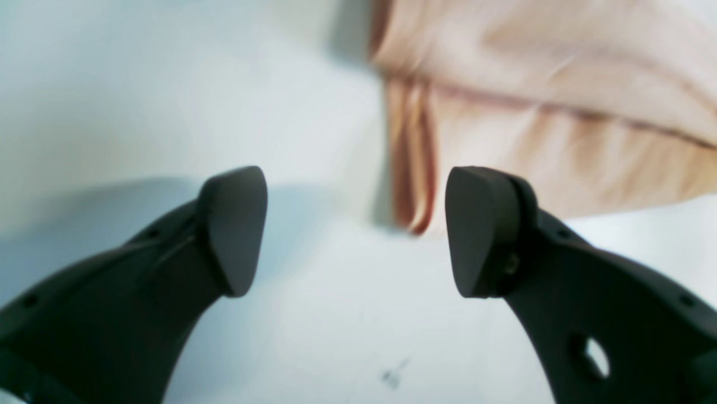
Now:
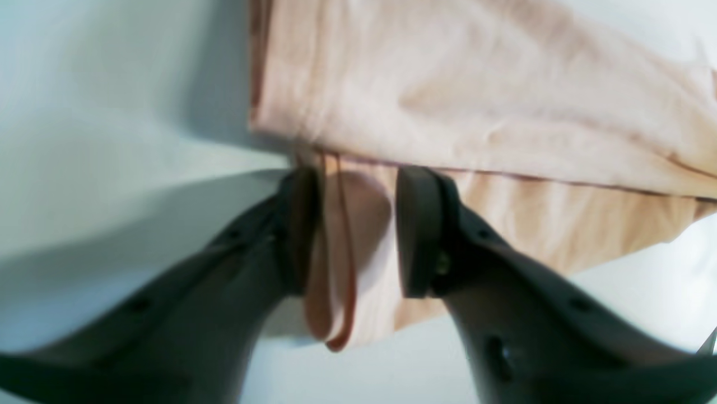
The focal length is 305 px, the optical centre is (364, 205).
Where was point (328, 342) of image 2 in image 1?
[411, 229]
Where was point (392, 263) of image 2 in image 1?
hidden
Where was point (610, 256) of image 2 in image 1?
[660, 206]
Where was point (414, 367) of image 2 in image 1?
hidden
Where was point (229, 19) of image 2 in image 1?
out of view
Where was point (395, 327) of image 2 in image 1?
hidden
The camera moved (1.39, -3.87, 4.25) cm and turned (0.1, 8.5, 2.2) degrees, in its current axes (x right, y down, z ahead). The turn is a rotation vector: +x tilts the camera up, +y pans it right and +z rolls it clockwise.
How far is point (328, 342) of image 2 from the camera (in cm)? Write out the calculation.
In image 1: (411, 229)
Lens distortion: small
Without the rotation = (411, 229) rotated by (-0.1, -8.5, -2.2) degrees = (366, 228)
Disparity in y = 228 - 342 = -114 px
Pixels from centre = 228 - 205 = 23 px
Depth = (focal length × move down - pixels from centre × move ahead) / disparity = (305 × (-3.87) - 23 × 4.25) / (-114) = (-1180.35 - 97.75) / (-114) = -1278.1 / (-114) = 11.2 cm
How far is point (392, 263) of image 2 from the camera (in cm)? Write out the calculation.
In image 1: hidden, so can't triangulate
Depth ≈ 12.0 cm
